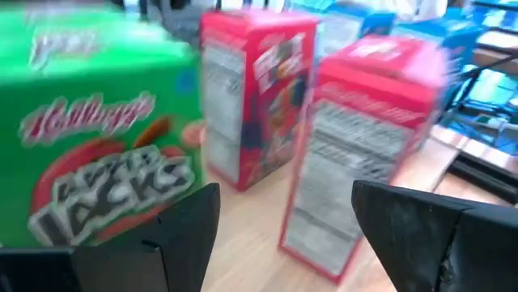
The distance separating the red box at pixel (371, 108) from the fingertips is 4.8cm.
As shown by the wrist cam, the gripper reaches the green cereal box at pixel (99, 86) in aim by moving up.
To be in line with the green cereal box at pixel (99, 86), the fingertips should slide 5.8cm left.
